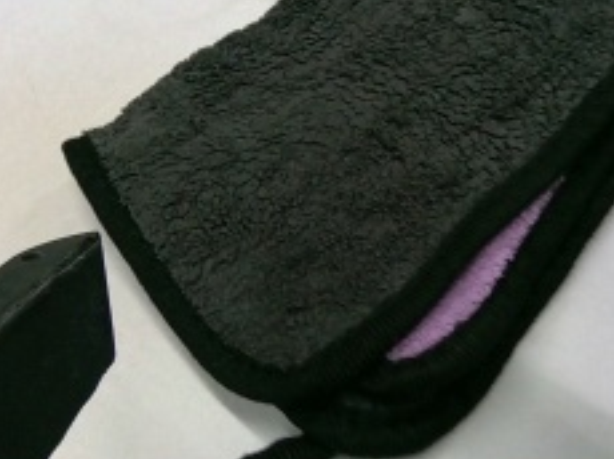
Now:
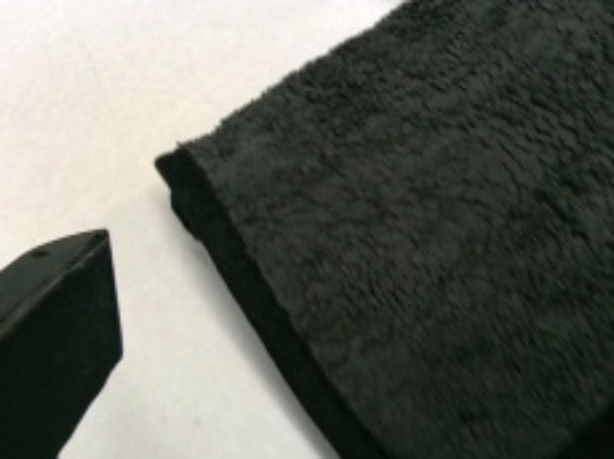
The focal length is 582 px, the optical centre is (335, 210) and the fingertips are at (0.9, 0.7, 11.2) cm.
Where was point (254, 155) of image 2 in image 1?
[138, 129]
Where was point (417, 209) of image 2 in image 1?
[263, 154]
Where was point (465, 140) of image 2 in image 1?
[313, 97]
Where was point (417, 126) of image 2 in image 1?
[275, 92]
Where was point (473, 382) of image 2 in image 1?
[300, 283]
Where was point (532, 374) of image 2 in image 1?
[347, 271]
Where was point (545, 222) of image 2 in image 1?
[370, 153]
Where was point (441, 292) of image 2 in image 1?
[283, 217]
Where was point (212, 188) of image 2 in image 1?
[98, 157]
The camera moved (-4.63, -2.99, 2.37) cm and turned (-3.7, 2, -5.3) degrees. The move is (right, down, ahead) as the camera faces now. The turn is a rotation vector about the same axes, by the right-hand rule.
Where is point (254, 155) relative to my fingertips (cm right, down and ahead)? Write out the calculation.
Match in image 1: (138, 129)
Lens distortion: small
Corrected for the turn = (138, 129) rotated by (3.7, -2, 5.3) degrees = (123, 70)
Disparity in x = 123 − 254 = -131 px
Pixels from centre = 123 − 335 = -212 px
Depth = (focal length × move right − pixels from centre × move ahead) ÷ disparity = (582 × (-4.63) − (-212) × 2.37) ÷ (-131) = (-2694.66 − (-502.44)) ÷ (-131) = -2192.22 ÷ (-131) = 16.7 cm
Right of the camera = (x − centre x) × depth ÷ focal length = (254 − 335) × 16.7 ÷ 582 = -2.3 cm
Down from the camera = (y − centre y) × depth ÷ focal length = (155 − 210) × 16.7 ÷ 582 = -1.6 cm
Offset = (right, down, depth) − fingertips = (-2.3, -1.6, 16.7) − (0.9, 0.7, 11.2) = (-3.2, -2.3, 5.5) cm
Between the fingers? no
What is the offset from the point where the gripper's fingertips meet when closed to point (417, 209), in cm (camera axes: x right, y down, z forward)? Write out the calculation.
Match in image 1: (263, 154)
Lens distortion: small
Corrected for the turn = (263, 154) rotated by (3.7, -2, 5.3) degrees = (249, 108)
Disparity in x = 249 − 417 = -168 px
Pixels from centre = 249 − 335 = -86 px
Depth = (focal length × move right − pixels from centre × move ahead) ÷ disparity = (582 × (-4.63) − (-86) × 2.37) ÷ (-168) = (-2694.66 − (-203.82)) ÷ (-168) = -2490.84 ÷ (-168) = 14.8 cm
Right of the camera = (x − centre x) × depth ÷ focal length = (417 − 335) × 14.8 ÷ 582 = 2.1 cm
Down from the camera = (y − centre y) × depth ÷ focal length = (209 − 210) × 14.8 ÷ 582 = 0.0 cm
Offset = (right, down, depth) − fingertips = (2.1, 0.0, 14.8) − (0.9, 0.7, 11.2) = (1.2, -0.7, 3.6) cm
Between the fingers? no
